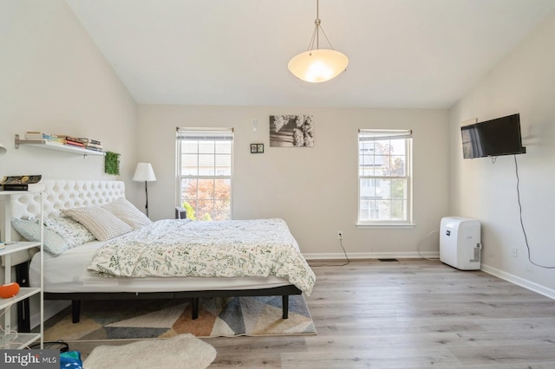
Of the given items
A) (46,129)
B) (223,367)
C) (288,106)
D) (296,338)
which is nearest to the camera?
(223,367)

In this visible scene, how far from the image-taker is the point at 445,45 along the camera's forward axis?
302cm

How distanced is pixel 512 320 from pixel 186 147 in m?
4.24

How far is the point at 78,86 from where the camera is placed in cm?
273

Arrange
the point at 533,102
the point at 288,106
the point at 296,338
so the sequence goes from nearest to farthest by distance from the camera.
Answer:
the point at 296,338 → the point at 533,102 → the point at 288,106

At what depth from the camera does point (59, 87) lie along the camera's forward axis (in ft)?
8.09

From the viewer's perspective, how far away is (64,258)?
202 centimetres

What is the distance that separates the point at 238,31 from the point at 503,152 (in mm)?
3224

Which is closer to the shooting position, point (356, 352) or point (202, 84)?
point (356, 352)

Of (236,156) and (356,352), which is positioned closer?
(356,352)

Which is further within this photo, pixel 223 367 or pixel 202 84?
pixel 202 84

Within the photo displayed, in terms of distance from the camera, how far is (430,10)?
2635mm

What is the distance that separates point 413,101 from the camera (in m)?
3.98

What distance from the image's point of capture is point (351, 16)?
8.80 feet

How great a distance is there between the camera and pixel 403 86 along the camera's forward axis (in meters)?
3.65

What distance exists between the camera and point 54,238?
6.62 feet

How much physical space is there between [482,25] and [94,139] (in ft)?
14.6

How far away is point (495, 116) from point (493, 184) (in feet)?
2.85

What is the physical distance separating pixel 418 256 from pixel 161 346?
3.77 meters

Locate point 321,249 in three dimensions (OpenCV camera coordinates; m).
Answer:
(0.68, 1.00, 4.07)

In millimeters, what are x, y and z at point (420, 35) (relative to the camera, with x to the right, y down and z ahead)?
(1571, -1648, 2893)

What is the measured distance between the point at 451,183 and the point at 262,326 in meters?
3.69

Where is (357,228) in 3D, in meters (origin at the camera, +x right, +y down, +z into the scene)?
(1.25, 0.68, 4.10)
